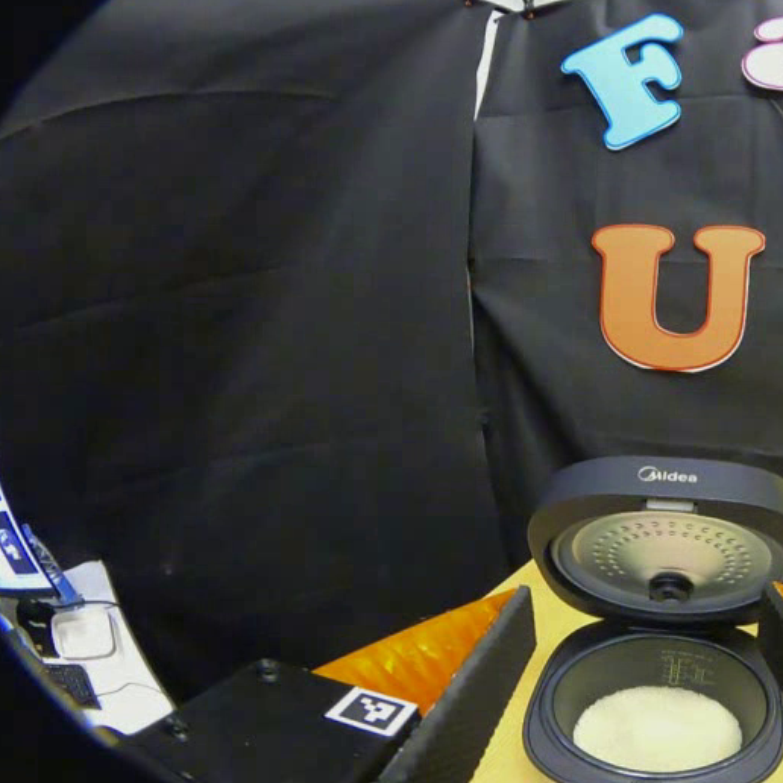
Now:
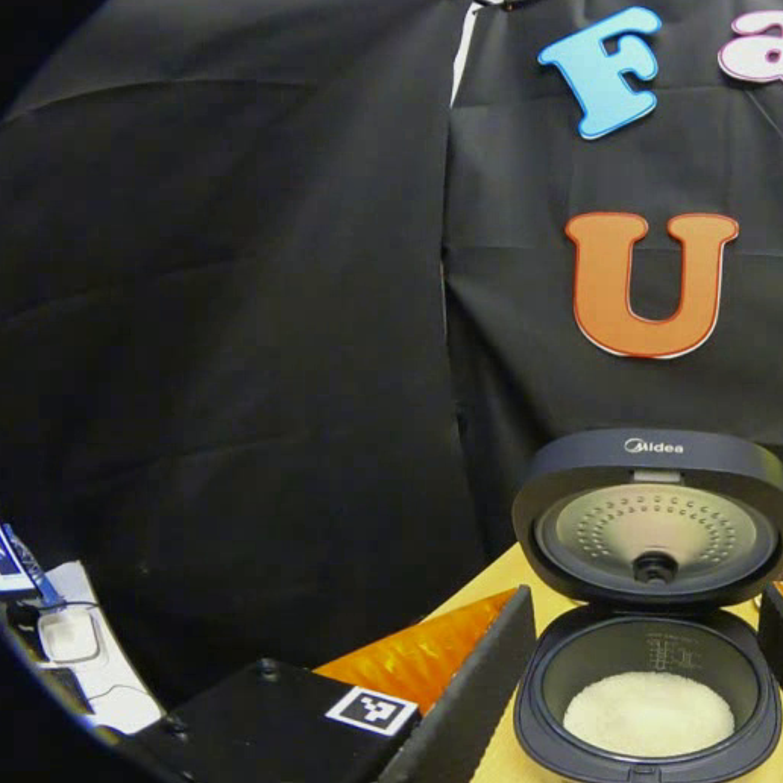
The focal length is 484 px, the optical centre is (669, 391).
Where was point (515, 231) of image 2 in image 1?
[541, 243]
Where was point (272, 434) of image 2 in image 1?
[297, 442]
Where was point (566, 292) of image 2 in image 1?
[592, 304]
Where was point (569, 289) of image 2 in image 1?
[595, 301]
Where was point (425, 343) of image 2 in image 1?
[451, 354]
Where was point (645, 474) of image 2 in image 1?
[659, 502]
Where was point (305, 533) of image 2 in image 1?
[329, 539]
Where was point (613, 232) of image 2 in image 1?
[639, 245]
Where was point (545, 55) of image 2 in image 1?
[568, 64]
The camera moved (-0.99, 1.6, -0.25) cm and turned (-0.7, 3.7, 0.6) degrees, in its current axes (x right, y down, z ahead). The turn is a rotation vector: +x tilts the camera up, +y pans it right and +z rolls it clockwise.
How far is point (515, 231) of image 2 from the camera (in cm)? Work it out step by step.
Match in image 1: (541, 243)
Lens distortion: too large to triangulate
Estimated depth: about 85.0 cm
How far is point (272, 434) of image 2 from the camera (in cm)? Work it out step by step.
Match in image 1: (297, 442)
Lens distortion: too large to triangulate
Estimated depth: about 60.2 cm
